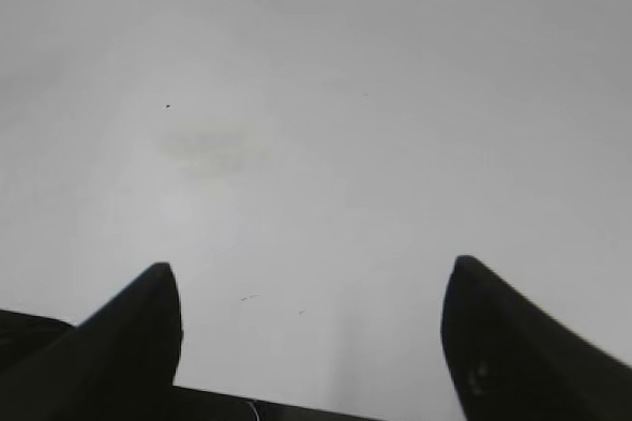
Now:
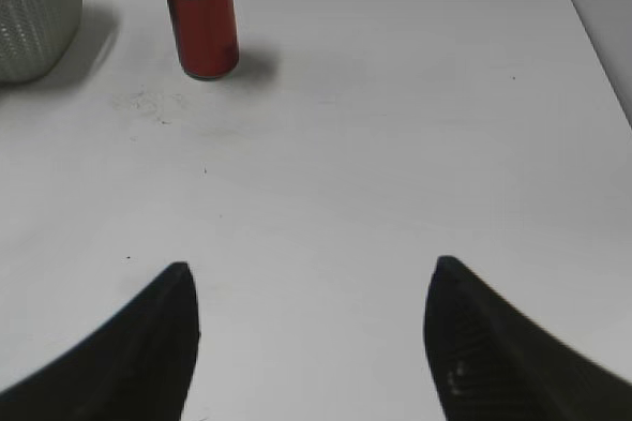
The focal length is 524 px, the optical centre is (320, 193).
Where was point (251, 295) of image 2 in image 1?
[295, 193]
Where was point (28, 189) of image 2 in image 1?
[58, 45]
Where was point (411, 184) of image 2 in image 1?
[480, 79]
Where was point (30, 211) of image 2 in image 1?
[62, 73]
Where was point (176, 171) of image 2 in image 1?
[217, 38]
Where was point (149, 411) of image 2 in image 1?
on the gripper
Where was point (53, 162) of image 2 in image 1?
[82, 13]
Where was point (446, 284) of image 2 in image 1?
on the gripper
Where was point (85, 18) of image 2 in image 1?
out of view
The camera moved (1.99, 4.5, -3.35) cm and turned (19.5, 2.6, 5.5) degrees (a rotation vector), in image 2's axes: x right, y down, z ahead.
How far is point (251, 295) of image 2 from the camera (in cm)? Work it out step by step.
Same point in image 1: (295, 193)
Lens distortion: small
Corrected for the turn = (295, 193) rotated by (-19.5, -2.6, -5.5) degrees = (278, 382)
Parallax in y = 382 - 295 = 87 px
Pixels from centre = 382 - 193 = 189 px
Depth = (focal length · move down - pixels from centre · move ahead) / parallax = (524 · 4.5 - 189 · (-3.35)) / 87 = (2358 - (-633.15)) / 87 = 2991.15 / 87 = 34.4 cm
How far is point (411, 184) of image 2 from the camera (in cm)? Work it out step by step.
Same point in image 1: (480, 79)
Lens distortion: small
Corrected for the turn = (480, 79) rotated by (-19.5, -2.6, -5.5) degrees = (449, 246)
Parallax in y = 246 - 184 = 62 px
Pixels from centre = 246 - 193 = 53 px
Depth = (focal length · move down - pixels from centre · move ahead) / parallax = (524 · 4.5 - 53 · (-3.35)) / 62 = (2358 - (-177.55)) / 62 = 2535.55 / 62 = 40.9 cm
